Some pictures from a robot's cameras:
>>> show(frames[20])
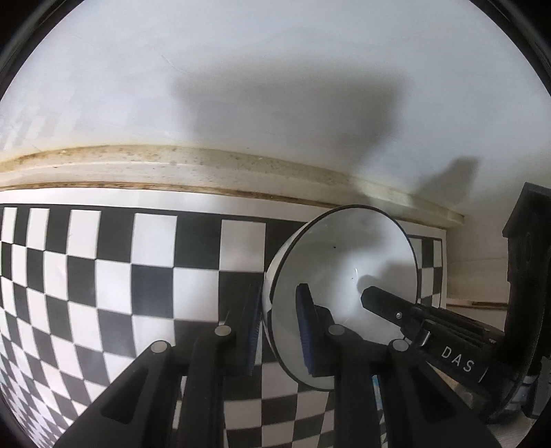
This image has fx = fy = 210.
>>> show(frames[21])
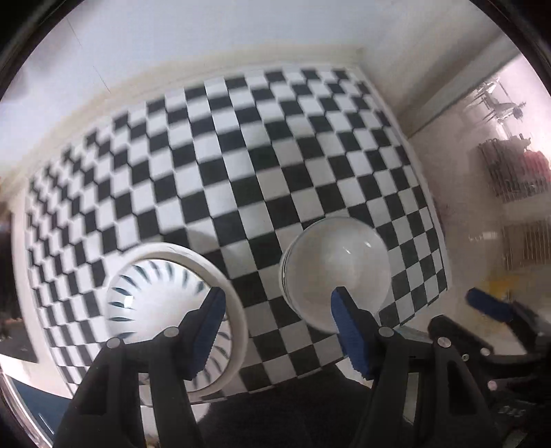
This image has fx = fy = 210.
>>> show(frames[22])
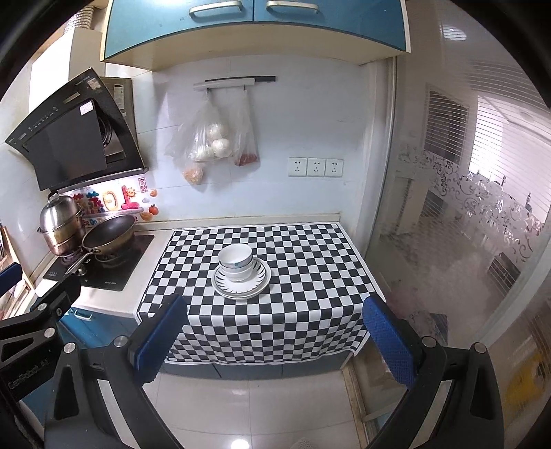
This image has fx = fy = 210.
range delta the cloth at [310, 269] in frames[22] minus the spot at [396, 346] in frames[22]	65.1 cm
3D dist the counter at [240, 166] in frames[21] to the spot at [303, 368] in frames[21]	29.0 cm
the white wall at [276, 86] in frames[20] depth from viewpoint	7.7 cm
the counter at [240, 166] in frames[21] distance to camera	26.9 cm
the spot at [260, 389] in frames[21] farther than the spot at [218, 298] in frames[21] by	12.4 cm
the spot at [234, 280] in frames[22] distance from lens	61.8 cm
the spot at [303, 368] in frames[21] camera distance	24.7 cm
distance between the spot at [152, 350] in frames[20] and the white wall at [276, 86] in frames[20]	12.1 cm
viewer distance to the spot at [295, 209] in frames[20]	18.0 cm
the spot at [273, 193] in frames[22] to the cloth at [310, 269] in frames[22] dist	37.6 cm
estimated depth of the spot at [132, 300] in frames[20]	12.5 cm
